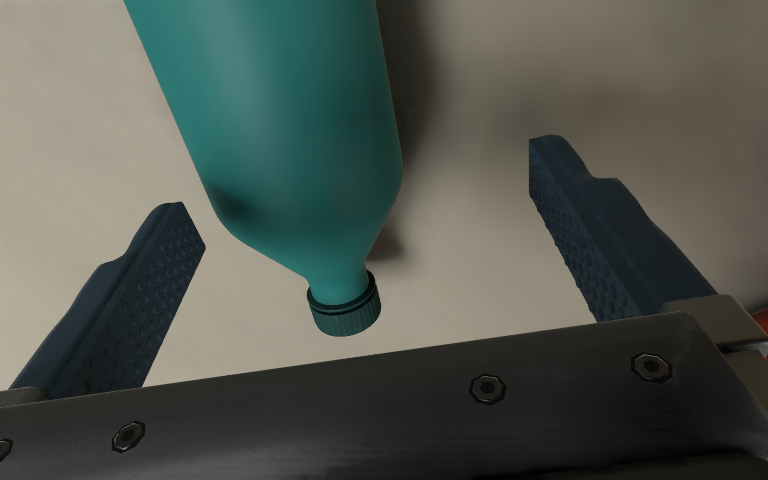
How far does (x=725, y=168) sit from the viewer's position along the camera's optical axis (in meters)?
0.226

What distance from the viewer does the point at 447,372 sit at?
6.5 cm

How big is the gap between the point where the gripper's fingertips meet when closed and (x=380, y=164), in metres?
0.021

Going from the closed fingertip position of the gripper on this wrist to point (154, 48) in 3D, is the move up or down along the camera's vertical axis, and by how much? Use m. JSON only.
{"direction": "up", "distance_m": 0.043}

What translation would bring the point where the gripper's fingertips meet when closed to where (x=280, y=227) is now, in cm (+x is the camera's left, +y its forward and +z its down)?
(2.7, 1.0, 1.0)

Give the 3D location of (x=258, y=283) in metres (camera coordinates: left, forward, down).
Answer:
(0.074, 0.279, 0.026)

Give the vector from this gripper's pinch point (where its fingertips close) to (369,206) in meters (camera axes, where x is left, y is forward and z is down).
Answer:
(-0.004, 0.017, 0.002)

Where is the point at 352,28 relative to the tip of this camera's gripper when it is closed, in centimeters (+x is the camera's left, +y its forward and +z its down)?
(0.1, -0.9, -5.1)

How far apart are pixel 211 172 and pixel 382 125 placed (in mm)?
61

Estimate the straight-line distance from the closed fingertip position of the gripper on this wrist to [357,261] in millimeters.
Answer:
52

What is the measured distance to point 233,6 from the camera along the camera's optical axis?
12.6cm

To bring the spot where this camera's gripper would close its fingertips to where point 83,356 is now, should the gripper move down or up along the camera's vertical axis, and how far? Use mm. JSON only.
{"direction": "down", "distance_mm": 39}

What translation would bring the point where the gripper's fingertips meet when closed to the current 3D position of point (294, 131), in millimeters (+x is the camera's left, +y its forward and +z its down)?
(19, -8, -20)

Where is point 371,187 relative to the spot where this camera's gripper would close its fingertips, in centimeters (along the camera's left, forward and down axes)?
(-0.5, 1.4, -0.5)

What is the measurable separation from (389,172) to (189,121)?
0.070 meters

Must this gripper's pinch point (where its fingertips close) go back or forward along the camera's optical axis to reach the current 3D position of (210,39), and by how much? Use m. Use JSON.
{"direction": "back", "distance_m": 0.023}

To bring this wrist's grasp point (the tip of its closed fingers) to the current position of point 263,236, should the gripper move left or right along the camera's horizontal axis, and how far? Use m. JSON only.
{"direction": "left", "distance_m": 0.034}

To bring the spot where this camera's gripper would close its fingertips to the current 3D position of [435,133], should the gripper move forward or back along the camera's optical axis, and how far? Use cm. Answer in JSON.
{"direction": "forward", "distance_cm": 7.0}

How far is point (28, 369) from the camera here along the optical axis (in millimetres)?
100

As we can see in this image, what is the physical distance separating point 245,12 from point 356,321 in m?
0.138
